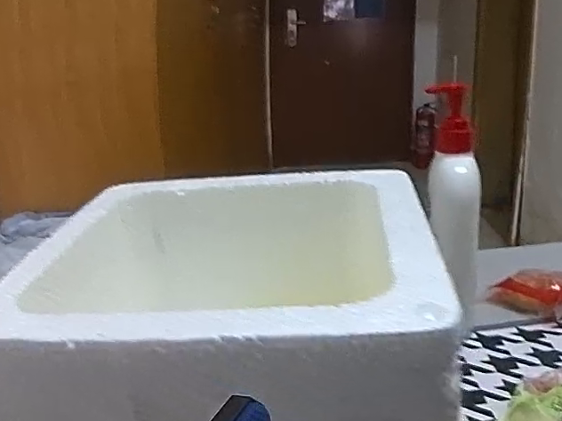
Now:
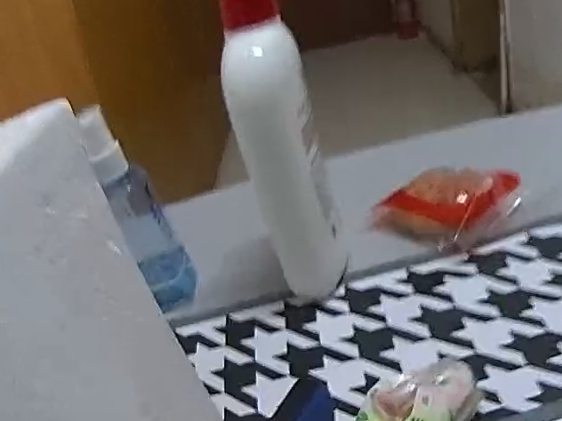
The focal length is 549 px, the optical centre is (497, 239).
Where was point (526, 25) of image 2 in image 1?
[544, 170]
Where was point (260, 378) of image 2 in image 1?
hidden
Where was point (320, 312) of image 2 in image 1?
[463, 345]
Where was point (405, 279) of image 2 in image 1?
[516, 333]
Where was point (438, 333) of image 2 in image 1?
[545, 362]
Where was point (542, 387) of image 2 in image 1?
out of view
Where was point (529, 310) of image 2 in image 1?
out of view
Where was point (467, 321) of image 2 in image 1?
out of view
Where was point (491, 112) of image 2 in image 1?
[498, 247]
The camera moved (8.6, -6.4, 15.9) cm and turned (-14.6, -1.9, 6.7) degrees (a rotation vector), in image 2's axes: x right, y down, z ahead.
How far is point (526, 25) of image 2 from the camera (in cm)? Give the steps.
In image 1: (544, 170)
Lens distortion: too large to triangulate
Depth by eye ≈ 180.9 cm
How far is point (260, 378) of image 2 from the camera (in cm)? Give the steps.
In image 1: hidden, so can't triangulate
Depth by eye ≈ 24.6 cm
